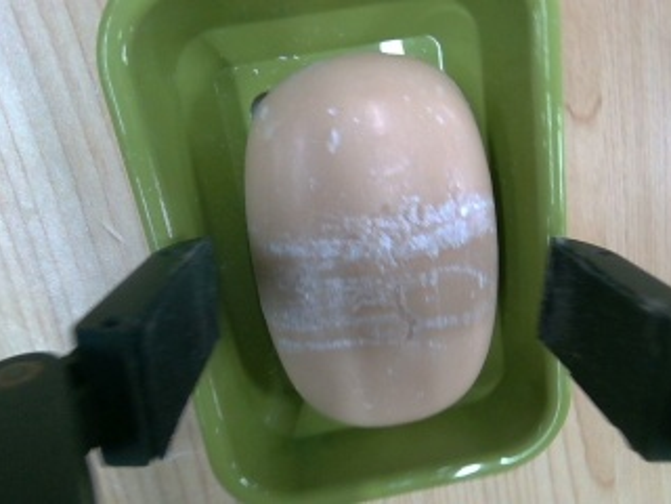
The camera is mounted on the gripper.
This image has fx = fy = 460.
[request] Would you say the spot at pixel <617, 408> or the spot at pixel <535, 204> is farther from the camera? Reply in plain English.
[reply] The spot at pixel <535, 204> sits farther back.
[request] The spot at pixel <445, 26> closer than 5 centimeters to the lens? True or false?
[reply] false
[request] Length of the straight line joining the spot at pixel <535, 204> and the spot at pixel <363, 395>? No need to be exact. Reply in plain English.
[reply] They're about 6 centimeters apart.
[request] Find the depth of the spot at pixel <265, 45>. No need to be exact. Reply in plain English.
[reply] I'd estimate 11 centimeters.
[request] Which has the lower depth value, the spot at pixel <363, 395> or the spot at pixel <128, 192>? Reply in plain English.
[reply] the spot at pixel <363, 395>
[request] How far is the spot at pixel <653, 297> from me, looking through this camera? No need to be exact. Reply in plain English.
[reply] 6 centimeters.
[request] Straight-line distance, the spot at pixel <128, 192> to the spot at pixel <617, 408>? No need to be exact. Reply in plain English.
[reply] Around 12 centimeters, point to point.
